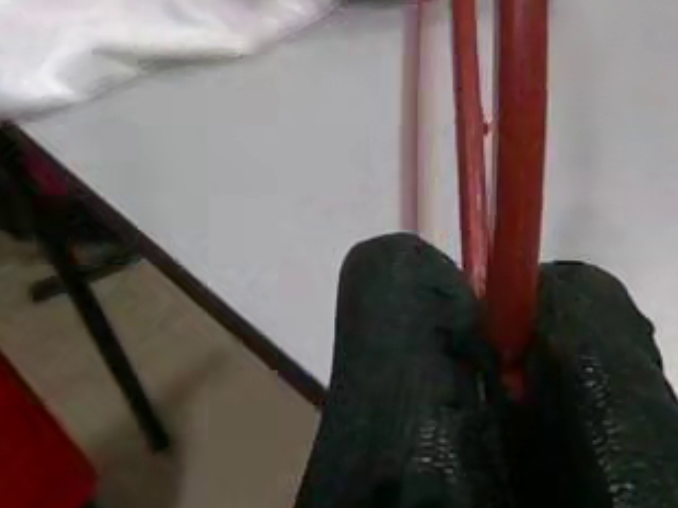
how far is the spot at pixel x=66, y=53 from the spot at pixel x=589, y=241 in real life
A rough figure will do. Roughly 22 centimeters.
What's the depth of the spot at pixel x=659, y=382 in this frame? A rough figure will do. It's 7 centimeters away.
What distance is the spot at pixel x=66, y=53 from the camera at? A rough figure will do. It's about 35 centimeters away.
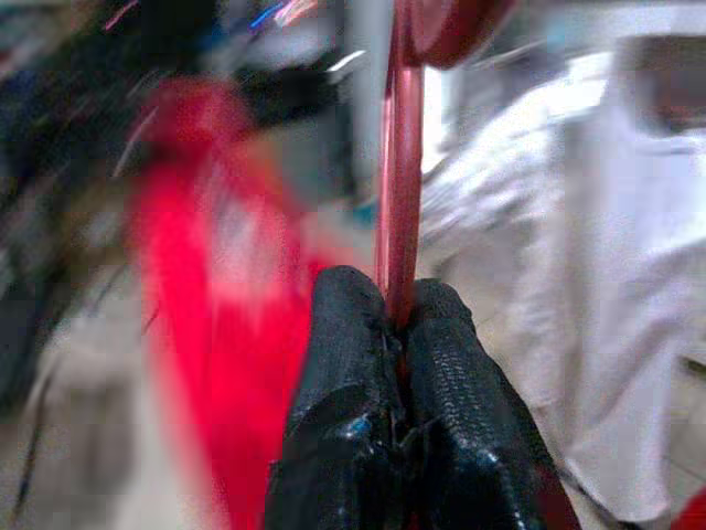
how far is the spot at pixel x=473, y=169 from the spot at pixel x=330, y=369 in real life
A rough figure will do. Roughly 53 centimeters.
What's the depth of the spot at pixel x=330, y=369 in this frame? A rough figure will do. It's 6 centimeters away.
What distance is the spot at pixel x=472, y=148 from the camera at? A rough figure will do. It's about 56 centimeters away.
